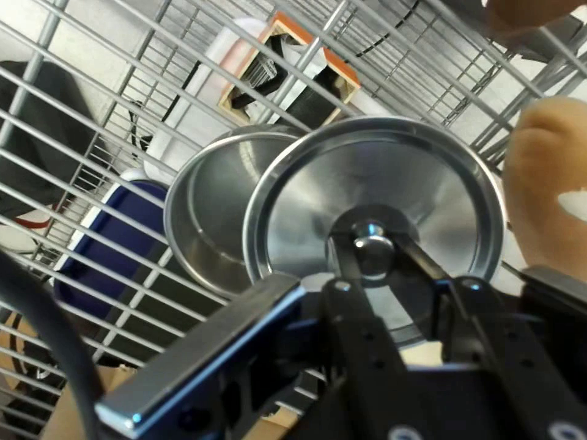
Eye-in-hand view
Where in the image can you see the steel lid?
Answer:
(376, 171)
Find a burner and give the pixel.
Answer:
I can't answer that: there isn't a burner in the photo.
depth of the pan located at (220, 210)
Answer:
The pan located at (220, 210) sits about 0.251 metres away.
